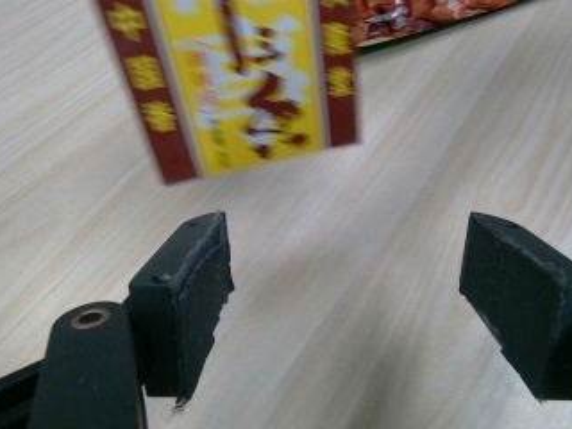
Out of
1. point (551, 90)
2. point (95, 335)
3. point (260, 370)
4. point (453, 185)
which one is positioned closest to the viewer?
point (95, 335)

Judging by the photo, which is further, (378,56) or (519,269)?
(378,56)

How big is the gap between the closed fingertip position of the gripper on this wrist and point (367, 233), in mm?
46

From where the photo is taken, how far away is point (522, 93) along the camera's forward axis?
184 millimetres

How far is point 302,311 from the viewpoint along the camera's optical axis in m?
0.143

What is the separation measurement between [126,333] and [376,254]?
0.107m

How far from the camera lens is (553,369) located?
0.067 meters

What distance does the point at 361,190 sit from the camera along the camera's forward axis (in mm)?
168

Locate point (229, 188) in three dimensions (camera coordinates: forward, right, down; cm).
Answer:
(18.0, -2.5, -1.2)

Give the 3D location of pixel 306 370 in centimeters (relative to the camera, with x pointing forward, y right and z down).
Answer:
(13.1, 0.7, 5.3)

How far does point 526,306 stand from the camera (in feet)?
0.240

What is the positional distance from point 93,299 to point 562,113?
223 mm

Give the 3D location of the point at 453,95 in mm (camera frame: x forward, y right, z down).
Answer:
(191, 85, -60)

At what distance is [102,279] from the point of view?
0.164 meters

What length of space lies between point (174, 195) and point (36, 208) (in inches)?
2.65

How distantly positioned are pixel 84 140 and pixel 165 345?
17.7 centimetres

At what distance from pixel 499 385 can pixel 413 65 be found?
0.535 ft

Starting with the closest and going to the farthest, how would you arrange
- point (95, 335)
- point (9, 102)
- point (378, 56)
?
point (95, 335)
point (378, 56)
point (9, 102)

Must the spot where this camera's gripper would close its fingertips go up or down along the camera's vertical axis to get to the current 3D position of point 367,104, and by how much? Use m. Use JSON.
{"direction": "up", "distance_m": 0.064}

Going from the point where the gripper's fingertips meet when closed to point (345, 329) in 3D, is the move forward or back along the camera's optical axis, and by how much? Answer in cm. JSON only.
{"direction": "forward", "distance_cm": 2.4}

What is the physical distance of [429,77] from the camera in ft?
0.658

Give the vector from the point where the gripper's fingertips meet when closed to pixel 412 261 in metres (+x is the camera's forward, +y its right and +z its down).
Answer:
(0.034, 0.031, 0.011)

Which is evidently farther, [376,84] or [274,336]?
[376,84]

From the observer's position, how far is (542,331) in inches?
2.69

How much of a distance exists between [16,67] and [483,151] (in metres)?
0.288

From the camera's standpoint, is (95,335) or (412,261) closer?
(95,335)

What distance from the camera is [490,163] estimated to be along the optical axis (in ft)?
0.541
